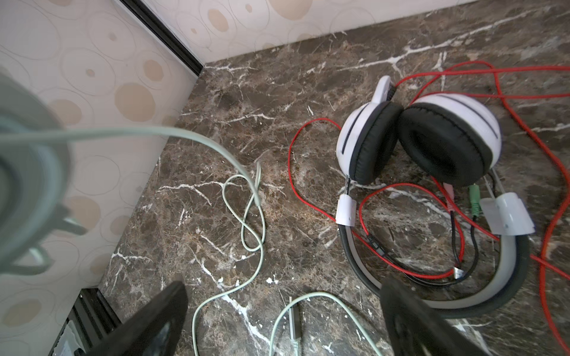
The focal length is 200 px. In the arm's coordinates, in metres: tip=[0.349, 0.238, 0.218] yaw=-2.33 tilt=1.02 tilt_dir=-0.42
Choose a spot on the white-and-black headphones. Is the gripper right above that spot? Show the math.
White-and-black headphones: pixel (447, 139)
Going straight down, the gripper lands at: (359, 286)
Offset right in the picture ≈ 0.114 m
Offset up in the picture ≈ 0.111 m
Picture right, in the arm's axes = (cos(yaw), sin(yaw)) = (cos(-2.33), sin(-2.33)) = (-0.688, -0.725)
Picture up, in the arm's axes = (-sin(yaw), cos(yaw)) = (0.725, -0.688)
Move = offset right × picture right + offset up × picture up = 0.114 × (-0.688, -0.725) + 0.111 × (0.725, -0.688) = (0.002, -0.159) m
New position = tip + move = (0.349, 0.238) + (0.002, -0.159) = (0.351, 0.079) m
Distance to move = √(0.002² + (-0.159)²) = 0.159 m
Lined up (within 0.02 m)? 0.159 ≥ 0.02, so no
